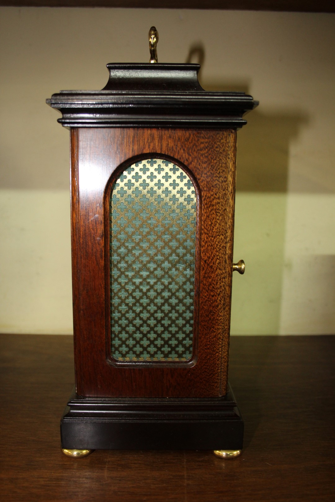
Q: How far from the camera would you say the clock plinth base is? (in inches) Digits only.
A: 19.8
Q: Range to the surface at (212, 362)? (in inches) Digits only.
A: 20.0
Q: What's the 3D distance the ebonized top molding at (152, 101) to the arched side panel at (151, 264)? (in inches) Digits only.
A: 4.9
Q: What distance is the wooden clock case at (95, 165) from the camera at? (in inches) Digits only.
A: 19.2
